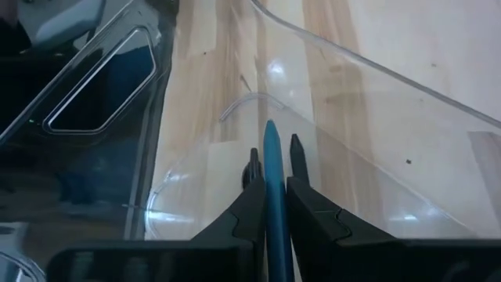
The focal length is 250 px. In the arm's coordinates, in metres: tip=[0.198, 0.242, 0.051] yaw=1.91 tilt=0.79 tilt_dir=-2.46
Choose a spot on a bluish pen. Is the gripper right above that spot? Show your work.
Bluish pen: at (272, 172)
Where the gripper would land: (276, 184)
Error right in the image ≈ 0.001 m
Error up in the image ≈ 0.003 m
Image right, in the arm's axes = (cos(yaw), sin(yaw)) = (cos(1.91), sin(1.91)) = (-0.333, 0.943)
Image up, in the arm's axes = (-sin(yaw), cos(yaw)) = (-0.943, -0.333)
Move = error right × image right + error up × image up = 0.001 × (-0.333, 0.943) + 0.003 × (-0.943, -0.333) = (-0.003, 0.000) m
Goal = tip + move = (0.198, 0.242) + (-0.003, 0.000) = (0.195, 0.242) m
Length of the move = √((-0.003)² + 0.000²) = 0.003 m
Lined up (within 0.02 m)? 0.003 < 0.02, so yes
